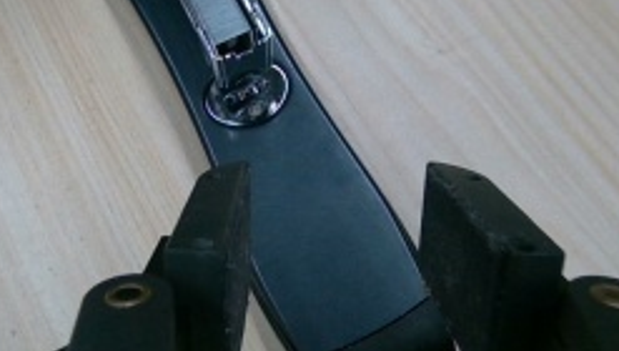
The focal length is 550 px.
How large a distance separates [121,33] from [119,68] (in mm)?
14

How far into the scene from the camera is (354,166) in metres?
0.173

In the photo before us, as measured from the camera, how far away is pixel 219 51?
0.506 feet

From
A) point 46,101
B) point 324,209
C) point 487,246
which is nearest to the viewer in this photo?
point 487,246

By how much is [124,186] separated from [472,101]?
0.126m

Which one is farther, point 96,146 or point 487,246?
point 96,146

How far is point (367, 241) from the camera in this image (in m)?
0.166

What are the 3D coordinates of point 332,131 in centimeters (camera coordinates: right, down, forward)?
(0.7, -1.4, 17.6)

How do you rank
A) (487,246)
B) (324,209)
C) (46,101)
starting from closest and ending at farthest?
(487,246) → (324,209) → (46,101)

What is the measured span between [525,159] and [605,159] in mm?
29

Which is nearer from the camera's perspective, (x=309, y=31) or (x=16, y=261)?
(x=16, y=261)

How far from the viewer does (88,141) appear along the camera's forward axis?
0.185m

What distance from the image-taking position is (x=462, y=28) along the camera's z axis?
0.206 m

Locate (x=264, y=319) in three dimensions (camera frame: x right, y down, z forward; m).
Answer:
(-0.014, 0.045, 0.171)

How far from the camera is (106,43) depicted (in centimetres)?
19.6

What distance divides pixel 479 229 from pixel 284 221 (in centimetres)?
9.3

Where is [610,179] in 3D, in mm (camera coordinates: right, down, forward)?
(104, 1, 192)

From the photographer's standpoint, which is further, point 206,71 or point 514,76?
point 514,76

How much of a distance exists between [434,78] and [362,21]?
0.035 metres

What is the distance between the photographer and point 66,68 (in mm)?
193

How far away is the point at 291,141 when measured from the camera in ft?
0.572

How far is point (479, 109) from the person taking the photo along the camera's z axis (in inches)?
7.74

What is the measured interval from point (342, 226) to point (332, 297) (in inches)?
0.84
